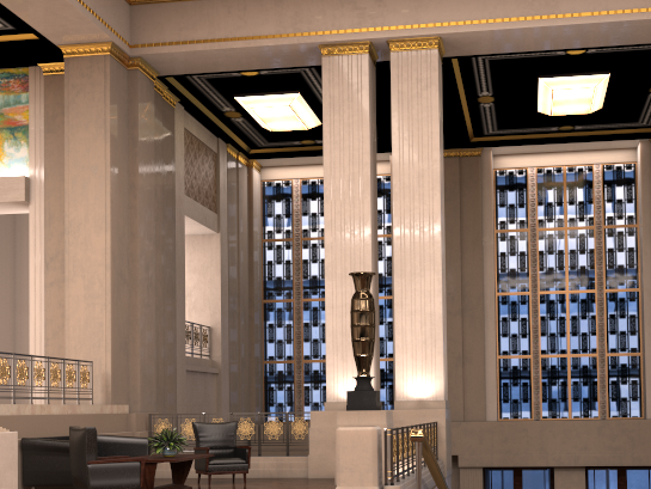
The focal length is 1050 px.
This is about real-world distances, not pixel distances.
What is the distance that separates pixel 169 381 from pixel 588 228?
31.8 feet

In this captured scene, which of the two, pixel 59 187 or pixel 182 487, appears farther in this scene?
pixel 59 187

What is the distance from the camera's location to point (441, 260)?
15180mm

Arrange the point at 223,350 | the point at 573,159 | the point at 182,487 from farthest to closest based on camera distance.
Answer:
the point at 573,159 → the point at 223,350 → the point at 182,487

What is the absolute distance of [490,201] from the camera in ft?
72.2

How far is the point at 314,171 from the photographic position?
23.4 m

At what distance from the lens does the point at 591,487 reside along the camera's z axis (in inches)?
821

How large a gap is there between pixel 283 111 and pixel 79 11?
529 centimetres

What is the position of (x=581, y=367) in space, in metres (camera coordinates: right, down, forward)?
(5.34, 2.56, 21.67)

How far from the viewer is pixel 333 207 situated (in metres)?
15.6

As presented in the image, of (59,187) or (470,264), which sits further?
(470,264)

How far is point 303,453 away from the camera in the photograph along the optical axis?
70.9 feet

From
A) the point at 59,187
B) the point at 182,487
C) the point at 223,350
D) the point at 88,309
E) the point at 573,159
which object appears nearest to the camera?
the point at 182,487

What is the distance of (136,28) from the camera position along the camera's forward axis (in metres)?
16.4

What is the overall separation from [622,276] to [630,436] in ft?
11.3

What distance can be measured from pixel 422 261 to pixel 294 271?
8.20 meters

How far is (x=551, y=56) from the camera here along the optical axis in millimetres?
16987

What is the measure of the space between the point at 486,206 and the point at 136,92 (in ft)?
27.7

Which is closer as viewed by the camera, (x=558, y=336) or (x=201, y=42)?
(x=201, y=42)

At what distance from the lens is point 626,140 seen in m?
21.5

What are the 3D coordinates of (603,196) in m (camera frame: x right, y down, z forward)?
(5.84, -0.99, 22.13)

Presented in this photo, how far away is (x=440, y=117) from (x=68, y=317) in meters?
6.14

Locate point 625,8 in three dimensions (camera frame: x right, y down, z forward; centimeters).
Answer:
(420, -327, 1505)
